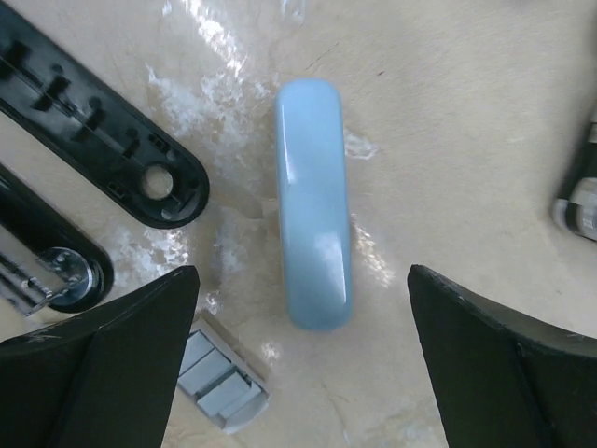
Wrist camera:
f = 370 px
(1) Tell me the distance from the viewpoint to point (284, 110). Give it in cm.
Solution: 14.8
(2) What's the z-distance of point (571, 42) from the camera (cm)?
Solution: 19.3
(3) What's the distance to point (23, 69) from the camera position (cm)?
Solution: 16.4
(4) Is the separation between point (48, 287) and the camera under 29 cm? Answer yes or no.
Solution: yes
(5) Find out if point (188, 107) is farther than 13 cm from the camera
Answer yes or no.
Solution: yes
